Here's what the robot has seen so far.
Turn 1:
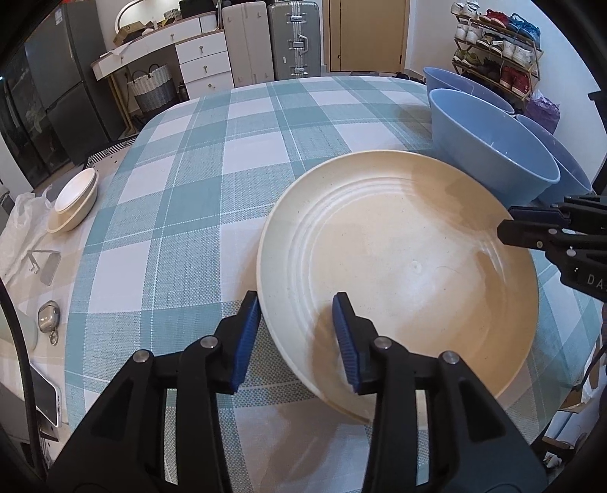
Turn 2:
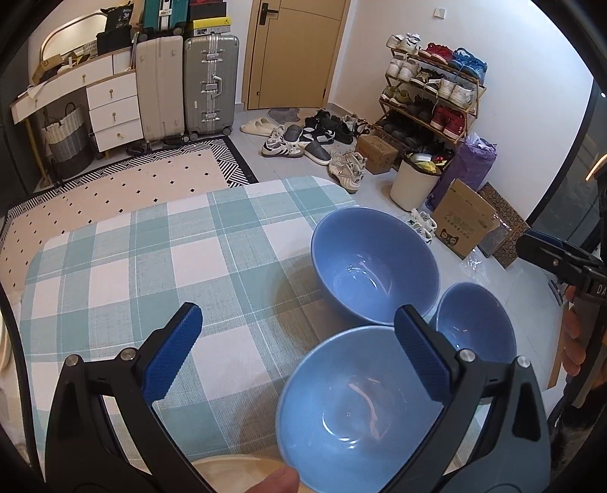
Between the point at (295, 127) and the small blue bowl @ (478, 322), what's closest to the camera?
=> The small blue bowl @ (478, 322).
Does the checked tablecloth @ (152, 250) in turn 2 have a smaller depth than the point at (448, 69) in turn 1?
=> Yes.
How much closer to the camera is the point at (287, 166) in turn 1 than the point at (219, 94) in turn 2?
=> 124.0cm.
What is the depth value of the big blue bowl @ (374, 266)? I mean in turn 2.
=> 39.1cm.
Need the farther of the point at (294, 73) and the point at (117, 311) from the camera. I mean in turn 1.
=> The point at (294, 73).
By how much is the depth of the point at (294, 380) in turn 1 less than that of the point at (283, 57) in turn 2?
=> 185.6cm.
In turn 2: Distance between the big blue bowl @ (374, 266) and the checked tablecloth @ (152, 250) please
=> 40.2cm.
